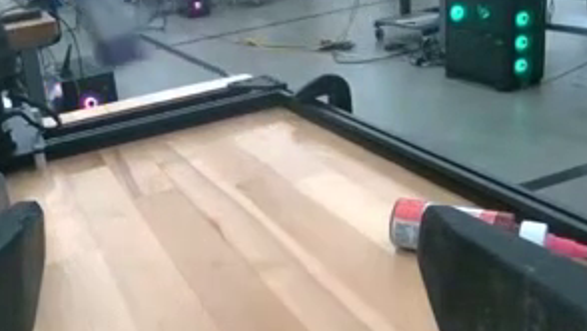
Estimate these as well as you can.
[INFO] estimated depth of point (212, 232) (cm): 53.6
[INFO] shallower of point (310, 216) and point (254, 64): point (310, 216)
[INFO] viewer distance to point (374, 64) (cm): 392.8
